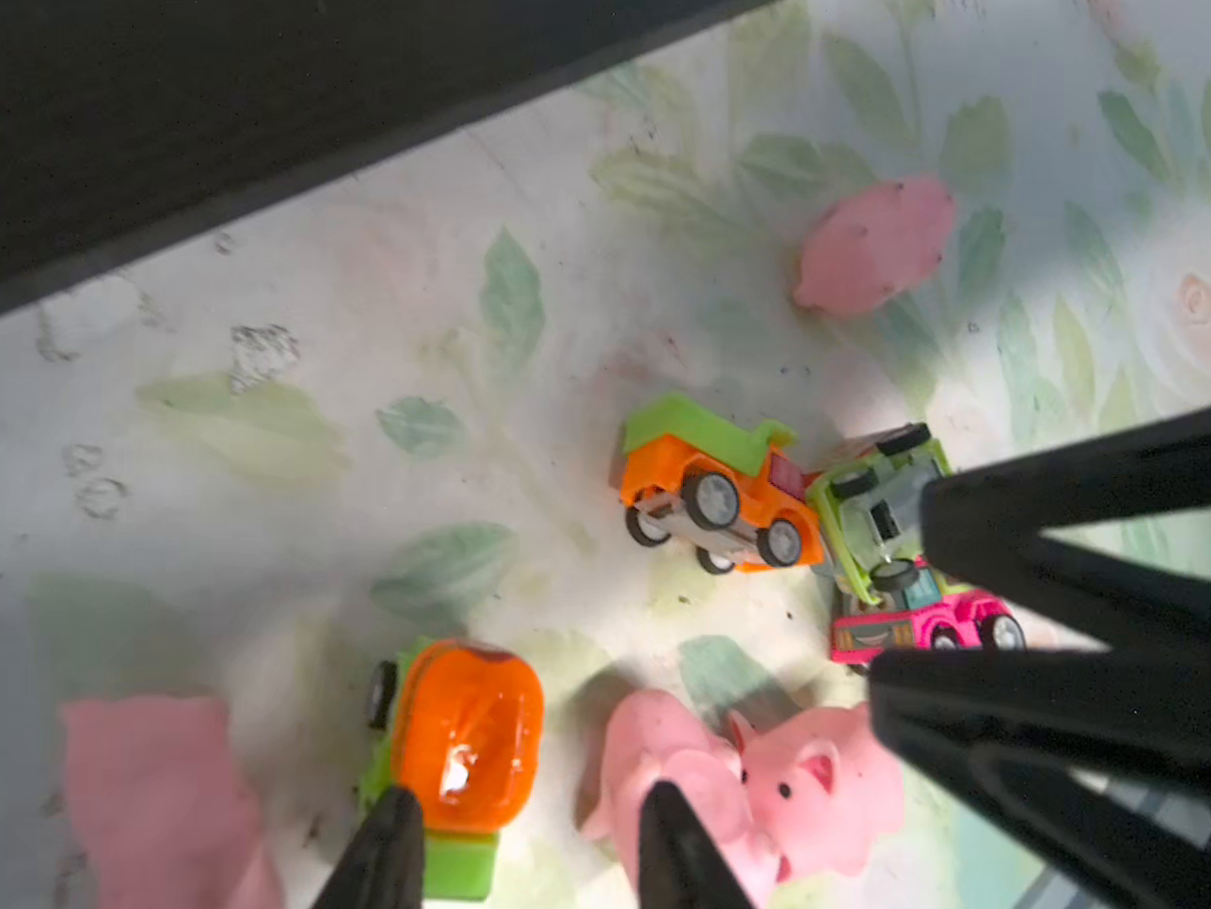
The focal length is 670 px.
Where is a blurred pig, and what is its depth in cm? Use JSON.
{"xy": [165, 829], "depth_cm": 10.8}
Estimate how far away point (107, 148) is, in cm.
13.4
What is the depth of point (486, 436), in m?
0.165
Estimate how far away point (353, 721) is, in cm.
14.3
